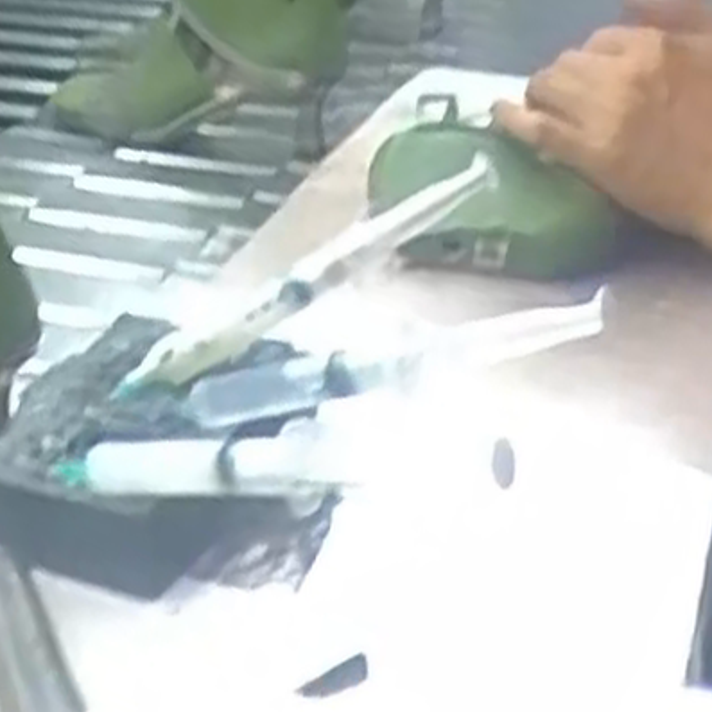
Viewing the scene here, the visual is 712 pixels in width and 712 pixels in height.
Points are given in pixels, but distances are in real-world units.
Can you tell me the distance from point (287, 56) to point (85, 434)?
0.59 m

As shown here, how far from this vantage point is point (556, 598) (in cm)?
51.6

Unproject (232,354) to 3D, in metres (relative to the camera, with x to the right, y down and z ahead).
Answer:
(-0.046, -0.001, 0.518)

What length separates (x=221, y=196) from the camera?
3.131ft

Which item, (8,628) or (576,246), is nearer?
(8,628)

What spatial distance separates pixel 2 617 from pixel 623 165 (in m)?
0.39

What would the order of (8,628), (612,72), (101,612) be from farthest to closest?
(612,72), (101,612), (8,628)

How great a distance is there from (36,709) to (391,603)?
14.5 centimetres

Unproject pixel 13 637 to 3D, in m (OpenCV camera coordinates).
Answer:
(-0.099, 0.082, 0.399)

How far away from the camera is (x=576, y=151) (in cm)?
68.4

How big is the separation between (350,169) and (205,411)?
15.00 inches

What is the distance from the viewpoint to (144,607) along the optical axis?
0.45 m

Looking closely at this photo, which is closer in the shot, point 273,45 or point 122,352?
point 122,352

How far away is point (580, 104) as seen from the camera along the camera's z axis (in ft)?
2.26

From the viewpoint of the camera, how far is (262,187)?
945 millimetres

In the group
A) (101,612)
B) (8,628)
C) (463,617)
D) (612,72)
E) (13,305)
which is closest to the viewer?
(8,628)

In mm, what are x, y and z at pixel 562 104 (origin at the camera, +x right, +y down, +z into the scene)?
(100, -121, 696)

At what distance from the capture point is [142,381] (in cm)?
51.5

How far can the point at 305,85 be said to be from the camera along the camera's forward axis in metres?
0.98

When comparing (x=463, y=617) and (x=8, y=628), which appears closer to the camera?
(x=8, y=628)

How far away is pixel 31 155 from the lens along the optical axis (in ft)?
3.34

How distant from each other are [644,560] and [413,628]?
10.2 centimetres

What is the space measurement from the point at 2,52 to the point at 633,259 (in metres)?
0.84
